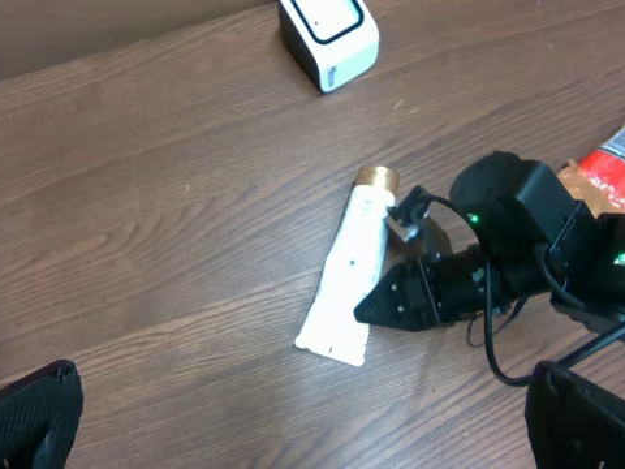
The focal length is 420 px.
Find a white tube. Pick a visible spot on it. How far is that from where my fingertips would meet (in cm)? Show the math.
Where the fingertips would meet: pixel (292, 385), depth ≈ 9.5 cm
White tube: pixel (335, 336), depth ≈ 45.2 cm
Ahead = object depth − fingertip depth = 45.2 − 9.5 = 35.7 cm
Right of the fingertips ≈ 4.2 cm
Down from the fingertips ≈ 7.4 cm
Distance = √(ahead² + right² + down²) = √(35.7² + 4.2² + 7.4²) = 36.7 cm
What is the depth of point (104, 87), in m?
0.558
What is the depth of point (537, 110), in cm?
54.1
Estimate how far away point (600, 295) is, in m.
0.277
